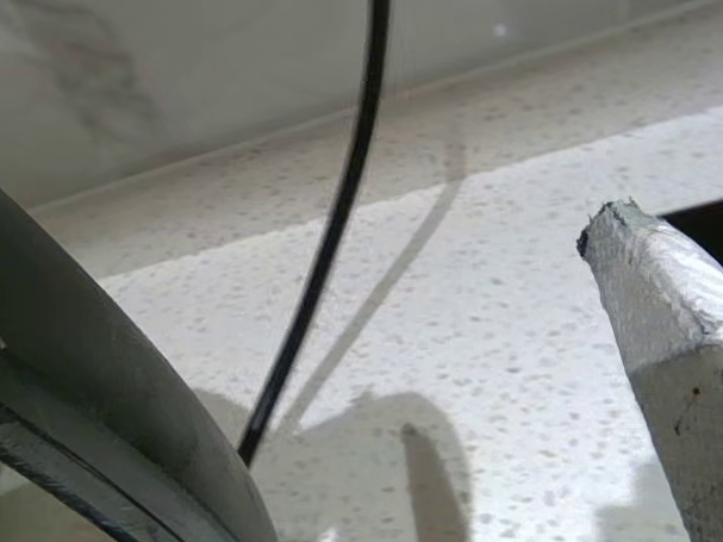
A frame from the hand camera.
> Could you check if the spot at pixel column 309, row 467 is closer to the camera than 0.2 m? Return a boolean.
False
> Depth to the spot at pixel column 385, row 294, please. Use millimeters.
330 mm.
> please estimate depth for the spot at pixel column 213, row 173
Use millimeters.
357 mm.
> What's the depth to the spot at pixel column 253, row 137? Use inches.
13.8 in.
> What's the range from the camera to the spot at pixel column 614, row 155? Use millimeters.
358 mm.
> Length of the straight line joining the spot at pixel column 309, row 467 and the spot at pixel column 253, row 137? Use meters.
0.151 m.
